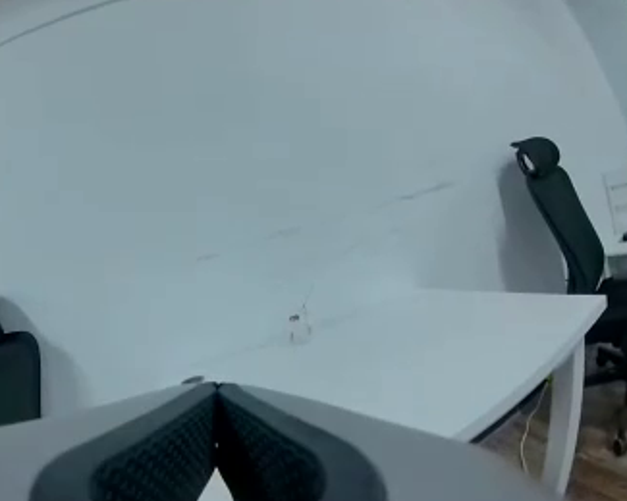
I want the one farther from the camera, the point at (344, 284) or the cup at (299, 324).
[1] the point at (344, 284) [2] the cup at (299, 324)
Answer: [1] the point at (344, 284)
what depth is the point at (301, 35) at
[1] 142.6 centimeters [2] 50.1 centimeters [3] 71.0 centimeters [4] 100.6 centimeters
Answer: [4] 100.6 centimeters
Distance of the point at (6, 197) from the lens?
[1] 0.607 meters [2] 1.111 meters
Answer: [1] 0.607 meters
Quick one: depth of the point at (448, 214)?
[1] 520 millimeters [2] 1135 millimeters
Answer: [2] 1135 millimeters
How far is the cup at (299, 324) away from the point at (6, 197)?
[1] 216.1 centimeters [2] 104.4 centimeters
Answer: [2] 104.4 centimeters
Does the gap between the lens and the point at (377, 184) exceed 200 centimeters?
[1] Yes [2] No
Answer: [2] No
